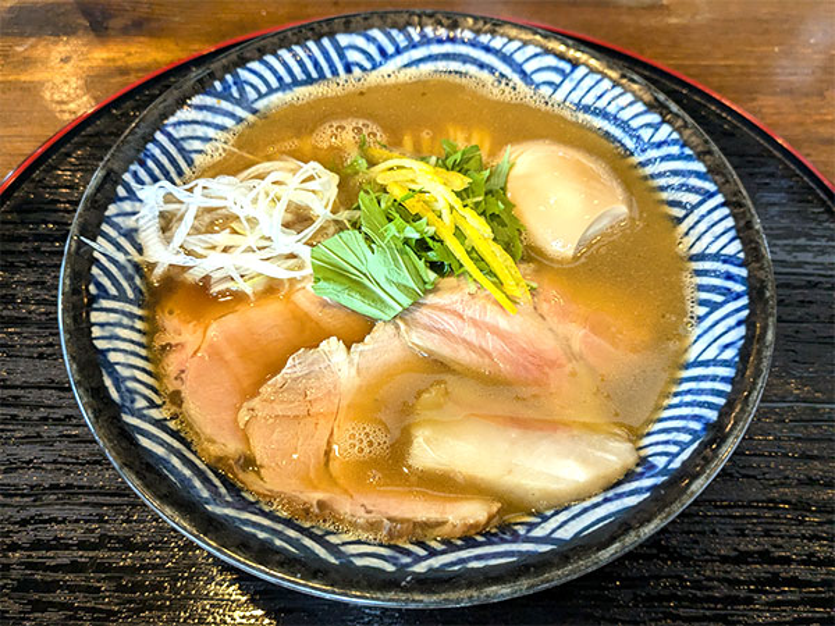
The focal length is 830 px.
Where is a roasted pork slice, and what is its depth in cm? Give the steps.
Position in the image: (329, 450)
Edges: (279, 374), (434, 536)
Span in pixels = √((434 - 279)² + (536 - 374)²) = 224 px
Physical span ≈ 6.5 cm
Distance = focal length × physical span / span in pixels = 830 × 6.5 / 224 = 24.1 cm
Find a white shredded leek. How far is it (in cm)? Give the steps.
Position in the image: (237, 224)
Edges: (139, 241), (348, 213)
Span in pixels = √((348 - 139)² + (241 - 213)²) = 211 px
Physical span ≈ 6.8 cm
Distance = focal length × physical span / span in pixels = 830 × 6.8 / 211 = 26.7 cm
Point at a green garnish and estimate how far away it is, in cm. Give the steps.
Position in the image: (423, 233)
Edges: (315, 269), (512, 205)
Span in pixels = √((512 - 315)² + (269 - 205)²) = 207 px
Physical span ≈ 6.4 cm
Distance = focal length × physical span / span in pixels = 830 × 6.4 / 207 = 25.7 cm
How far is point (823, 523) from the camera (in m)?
0.24
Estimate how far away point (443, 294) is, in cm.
26.2
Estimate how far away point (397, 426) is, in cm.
24.6
